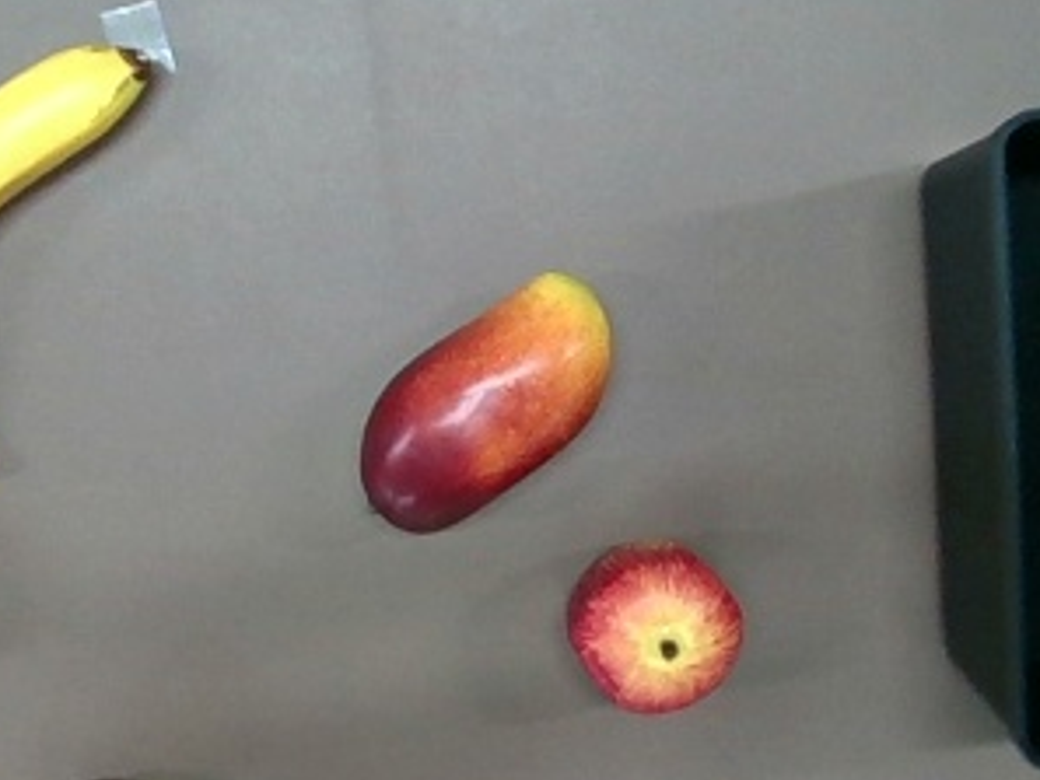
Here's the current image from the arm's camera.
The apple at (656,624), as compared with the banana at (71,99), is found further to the right in the image.
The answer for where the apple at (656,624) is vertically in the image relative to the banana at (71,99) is down.
